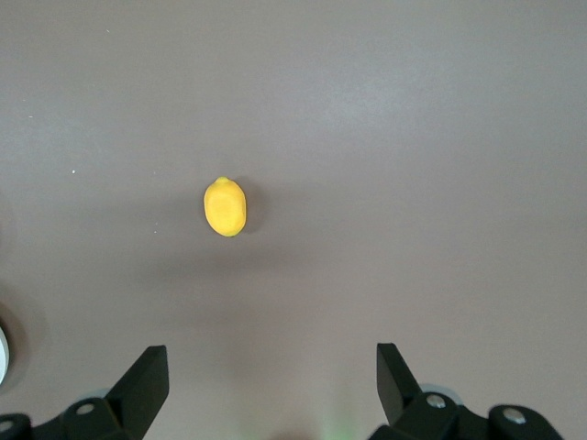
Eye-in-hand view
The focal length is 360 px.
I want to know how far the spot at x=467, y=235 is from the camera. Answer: 57.1 cm
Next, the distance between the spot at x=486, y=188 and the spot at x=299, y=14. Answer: 38.6 cm
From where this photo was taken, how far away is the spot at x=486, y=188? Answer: 55.3 cm
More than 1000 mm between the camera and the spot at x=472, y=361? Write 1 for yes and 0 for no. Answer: 0
